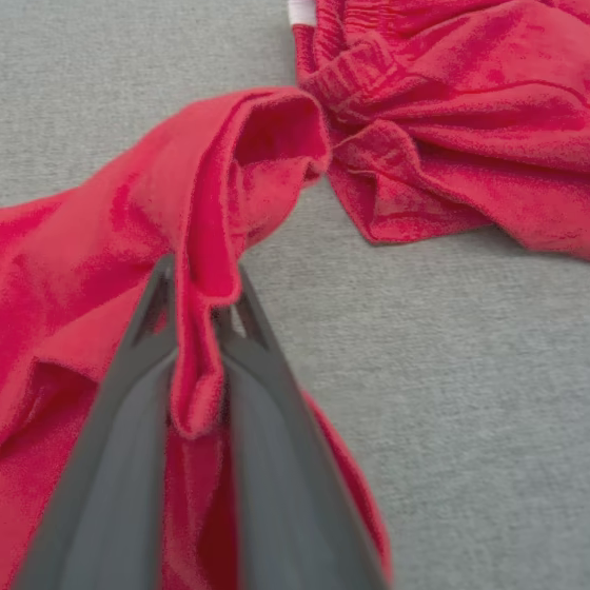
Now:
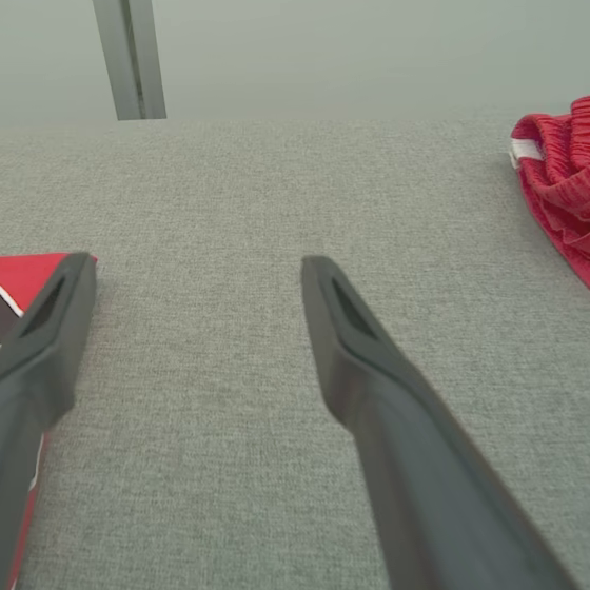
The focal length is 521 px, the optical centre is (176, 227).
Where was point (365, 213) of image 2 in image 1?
[99, 113]
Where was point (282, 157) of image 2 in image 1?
[14, 28]
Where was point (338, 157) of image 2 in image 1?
[86, 25]
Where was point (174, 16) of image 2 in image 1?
out of view
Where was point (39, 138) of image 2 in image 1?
out of view
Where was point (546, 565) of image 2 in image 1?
on the gripper
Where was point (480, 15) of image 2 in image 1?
out of view
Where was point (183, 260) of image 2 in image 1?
out of view
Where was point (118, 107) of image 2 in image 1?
out of view
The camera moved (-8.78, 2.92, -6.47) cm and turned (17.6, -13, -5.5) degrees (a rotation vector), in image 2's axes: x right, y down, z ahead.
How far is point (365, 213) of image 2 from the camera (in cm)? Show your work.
In image 1: (99, 113)
Lens distortion: small
Without the rotation = (99, 113) rotated by (-17.6, 13, 5.5) degrees = (222, 275)
Disparity in x = 222 - 365 = -143 px
Pixels from centre = 222 - 176 = 46 px
Depth = (focal length * move right - pixels from centre * move ahead) / disparity = (521 * (-8.78) - 46 * (-6.47)) / (-143) = (-4574.38 - (-297.62)) / (-143) = -4276.76 / (-143) = 29.9 cm
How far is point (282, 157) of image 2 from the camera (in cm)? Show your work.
In image 1: (14, 28)
Lens distortion: small
Without the rotation = (14, 28) rotated by (-17.6, 13, 5.5) degrees = (154, 194)
Disparity in x = 154 - 282 = -128 px
Pixels from centre = 154 - 176 = -22 px
Depth = (focal length * move right - pixels from centre * move ahead) / disparity = (521 * (-8.78) - (-22) * (-6.47)) / (-128) = (-4574.38 - 142.34) / (-128) = -4716.72 / (-128) = 36.8 cm
